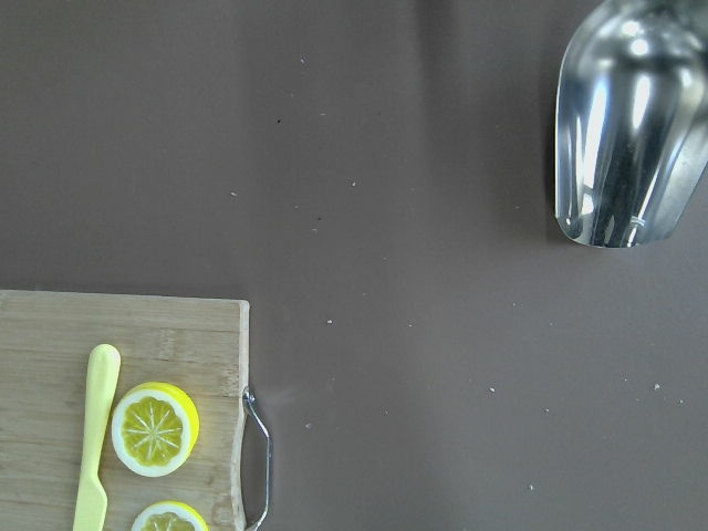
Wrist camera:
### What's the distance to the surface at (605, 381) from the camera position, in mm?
333 millimetres

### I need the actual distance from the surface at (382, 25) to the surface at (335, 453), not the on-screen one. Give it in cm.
29.4 centimetres

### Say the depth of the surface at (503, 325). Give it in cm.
34.0 centimetres

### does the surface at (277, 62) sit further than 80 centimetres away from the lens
no

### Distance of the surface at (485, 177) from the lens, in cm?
33.9 centimetres

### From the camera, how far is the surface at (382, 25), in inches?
13.5 inches

